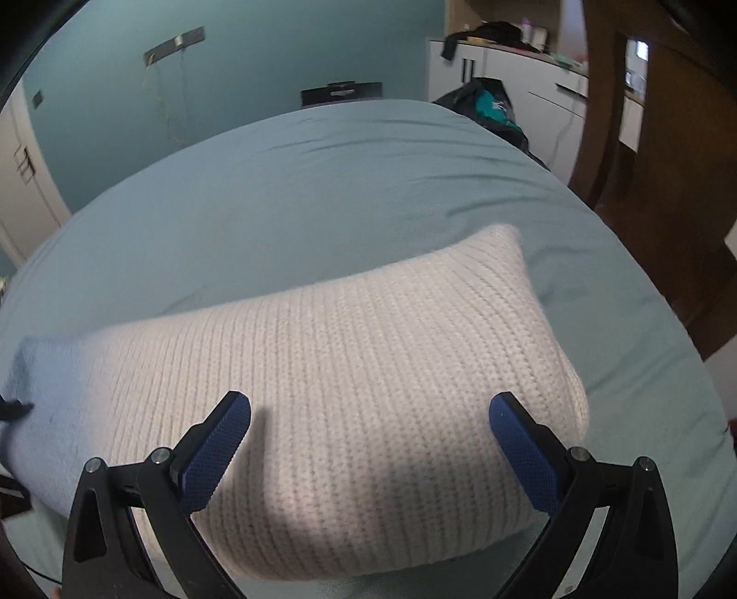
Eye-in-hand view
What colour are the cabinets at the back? White.
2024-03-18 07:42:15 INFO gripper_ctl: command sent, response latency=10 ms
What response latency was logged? The logged response latency was 10 ms.
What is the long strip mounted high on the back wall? It looks like a power strip or socket panel with a cable hanging from it.
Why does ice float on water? Ice floats because it is less dense than liquid water.
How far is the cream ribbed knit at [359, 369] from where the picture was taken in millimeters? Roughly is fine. 136
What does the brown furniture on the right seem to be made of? Wood.
